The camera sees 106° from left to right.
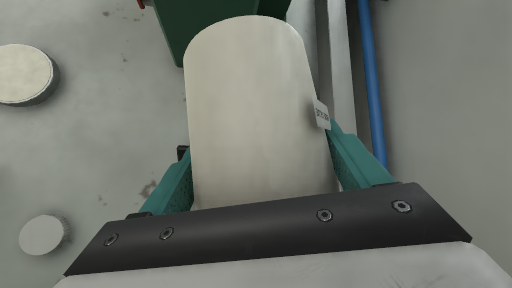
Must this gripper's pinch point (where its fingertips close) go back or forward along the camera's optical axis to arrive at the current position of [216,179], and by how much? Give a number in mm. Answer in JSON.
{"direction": "back", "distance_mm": 59}

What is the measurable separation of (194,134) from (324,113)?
0.250ft

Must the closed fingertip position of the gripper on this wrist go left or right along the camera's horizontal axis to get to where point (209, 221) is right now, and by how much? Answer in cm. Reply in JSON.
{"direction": "left", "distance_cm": 1.9}

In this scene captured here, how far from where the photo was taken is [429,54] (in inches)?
11.59

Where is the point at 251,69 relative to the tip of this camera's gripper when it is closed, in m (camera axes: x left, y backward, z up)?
(0.006, 0.059, 0.033)

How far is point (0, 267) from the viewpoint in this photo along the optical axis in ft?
0.957

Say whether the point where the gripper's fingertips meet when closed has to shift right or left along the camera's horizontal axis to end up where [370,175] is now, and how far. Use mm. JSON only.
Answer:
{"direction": "right", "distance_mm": 45}

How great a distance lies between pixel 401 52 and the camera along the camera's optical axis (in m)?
0.341

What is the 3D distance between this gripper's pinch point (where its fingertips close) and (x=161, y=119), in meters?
0.294

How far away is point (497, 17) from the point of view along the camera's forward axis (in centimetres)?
22.3

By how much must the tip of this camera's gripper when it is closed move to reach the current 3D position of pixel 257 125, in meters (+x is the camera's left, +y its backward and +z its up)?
(0.003, 0.062, 0.006)

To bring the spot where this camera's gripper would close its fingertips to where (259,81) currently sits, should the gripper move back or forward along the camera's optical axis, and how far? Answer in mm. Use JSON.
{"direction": "back", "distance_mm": 59}

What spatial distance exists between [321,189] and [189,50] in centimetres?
10.4

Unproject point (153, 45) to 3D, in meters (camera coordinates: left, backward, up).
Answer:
(0.211, -0.398, 0.203)

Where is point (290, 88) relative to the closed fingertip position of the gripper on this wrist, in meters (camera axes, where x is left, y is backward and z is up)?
(-0.014, 0.055, 0.025)

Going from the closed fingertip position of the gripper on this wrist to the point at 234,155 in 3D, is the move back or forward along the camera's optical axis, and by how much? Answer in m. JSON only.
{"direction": "back", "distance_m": 0.063}

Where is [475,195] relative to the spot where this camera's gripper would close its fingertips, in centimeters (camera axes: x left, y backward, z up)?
(-26.3, -8.2, -6.5)

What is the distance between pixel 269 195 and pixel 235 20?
3.47 inches

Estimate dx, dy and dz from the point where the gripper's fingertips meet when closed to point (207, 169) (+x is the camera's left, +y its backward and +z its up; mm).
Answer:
(28, 56, -16)

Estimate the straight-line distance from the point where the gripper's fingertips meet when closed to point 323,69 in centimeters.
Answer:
36.2
